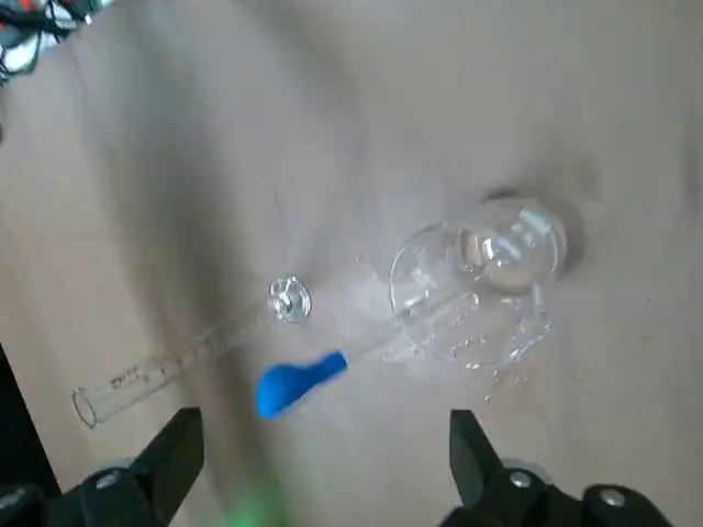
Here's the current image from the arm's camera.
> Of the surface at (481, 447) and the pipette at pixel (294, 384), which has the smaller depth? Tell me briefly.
The surface at (481, 447) is nearer.
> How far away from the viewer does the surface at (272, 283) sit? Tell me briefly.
About 0.509 metres.
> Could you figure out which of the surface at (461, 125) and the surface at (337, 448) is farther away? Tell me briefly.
I think the surface at (337, 448).
